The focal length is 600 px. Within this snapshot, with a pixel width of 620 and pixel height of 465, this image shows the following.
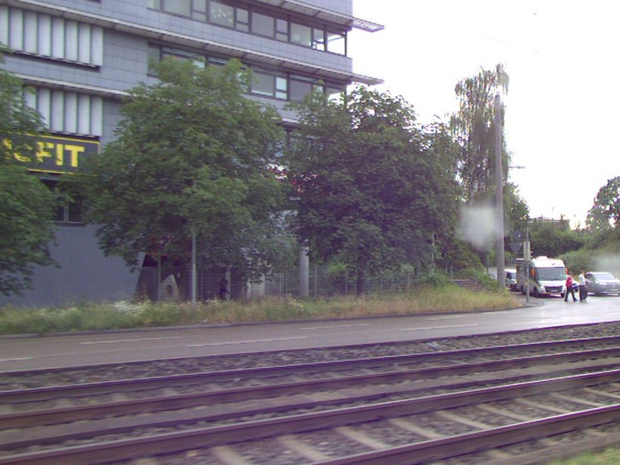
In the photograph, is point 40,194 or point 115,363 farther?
point 40,194

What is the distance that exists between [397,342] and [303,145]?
18337mm

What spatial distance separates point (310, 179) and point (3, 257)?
51.5 ft

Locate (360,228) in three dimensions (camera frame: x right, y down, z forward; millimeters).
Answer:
(2211, -162, 25906)

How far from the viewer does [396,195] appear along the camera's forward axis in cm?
2842

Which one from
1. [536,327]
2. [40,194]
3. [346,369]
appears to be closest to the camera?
[346,369]

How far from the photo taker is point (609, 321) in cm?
1484

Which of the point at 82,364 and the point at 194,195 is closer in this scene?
the point at 82,364

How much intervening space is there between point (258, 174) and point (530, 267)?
91.1ft

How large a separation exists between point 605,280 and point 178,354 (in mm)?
40132

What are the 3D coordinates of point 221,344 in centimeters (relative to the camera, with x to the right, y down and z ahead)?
(-172, 215, 1205)

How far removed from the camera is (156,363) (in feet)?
30.5

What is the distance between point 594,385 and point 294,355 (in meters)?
4.80

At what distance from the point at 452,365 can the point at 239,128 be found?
17.2 m

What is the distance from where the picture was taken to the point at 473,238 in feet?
149

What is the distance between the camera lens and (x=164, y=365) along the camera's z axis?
9304mm

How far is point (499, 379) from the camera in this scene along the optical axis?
809cm

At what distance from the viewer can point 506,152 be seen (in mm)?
45936

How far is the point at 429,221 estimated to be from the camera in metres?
26.4

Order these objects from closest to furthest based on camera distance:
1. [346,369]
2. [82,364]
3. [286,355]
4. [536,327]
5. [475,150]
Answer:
[82,364]
[346,369]
[286,355]
[536,327]
[475,150]

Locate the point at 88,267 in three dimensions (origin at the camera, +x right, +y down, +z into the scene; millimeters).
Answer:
(-11804, 1836, 33806)

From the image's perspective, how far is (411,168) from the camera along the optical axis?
27086 millimetres
